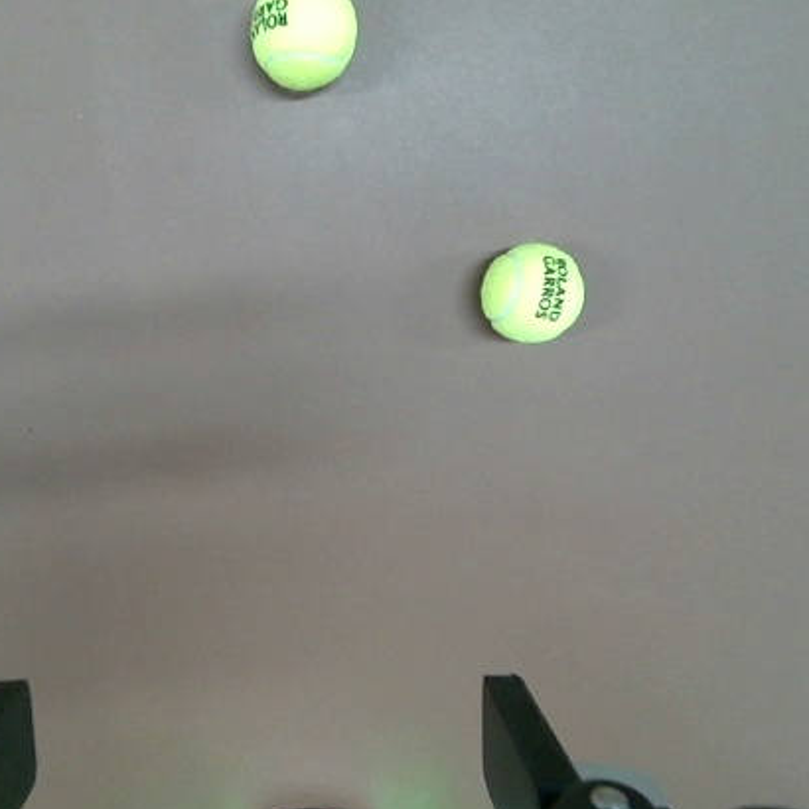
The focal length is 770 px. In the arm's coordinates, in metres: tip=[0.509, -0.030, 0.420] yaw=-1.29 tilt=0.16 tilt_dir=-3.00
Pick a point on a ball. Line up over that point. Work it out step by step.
Ball: pixel (306, 14)
Going straight down, the gripper lands at: (300, 334)
Error right in the image ≈ 0.008 m
Error up in the image ≈ 0.207 m
Image right, in the arm's axes = (cos(yaw), sin(yaw)) = (cos(-1.29), sin(-1.29)) = (0.277, -0.961)
Image up, in the arm's axes = (-sin(yaw), cos(yaw)) = (0.961, 0.277)
Move = error right × image right + error up × image up = 0.008 × (0.277, -0.961) + 0.207 × (0.961, 0.277) = (0.201, 0.050) m
Target = tip + move = (0.509, -0.030) + (0.201, 0.050) = (0.710, 0.020) m
Distance to move = √(0.201² + 0.050²) = 0.207 m
Lined up to begin with (within 0.02 m)? 0.207 ≥ 0.02, so no
